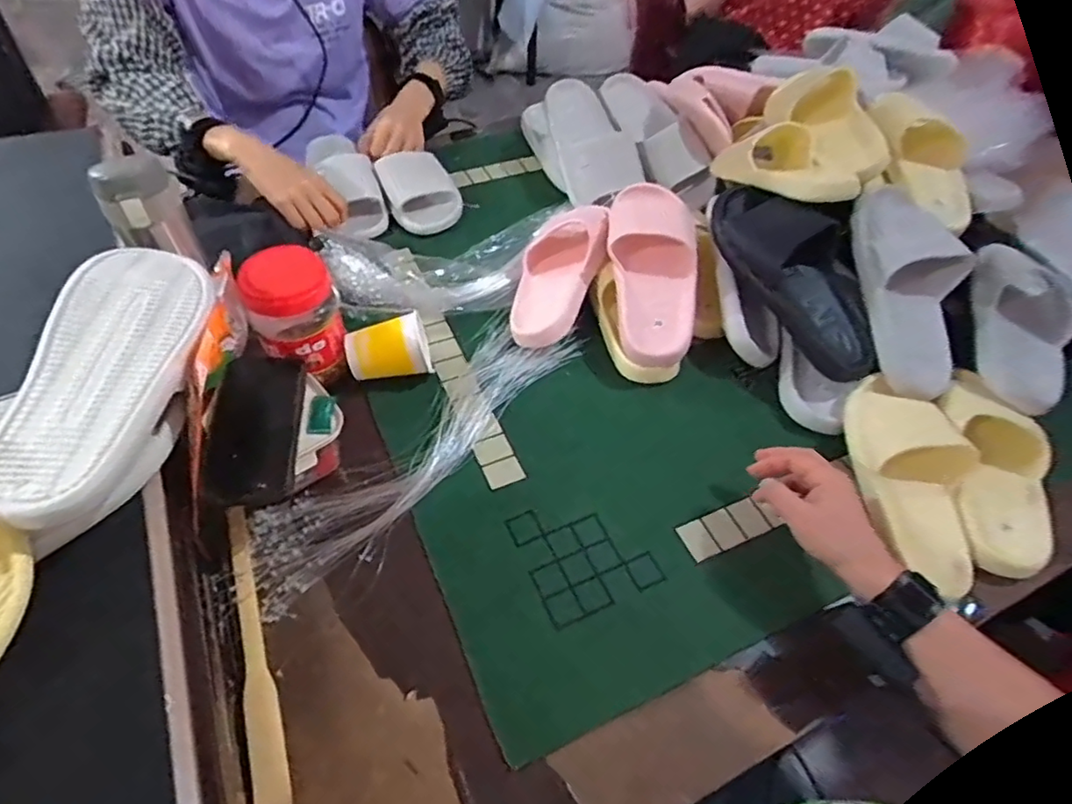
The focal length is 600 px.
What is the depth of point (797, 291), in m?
0.669
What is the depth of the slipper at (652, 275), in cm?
73.1
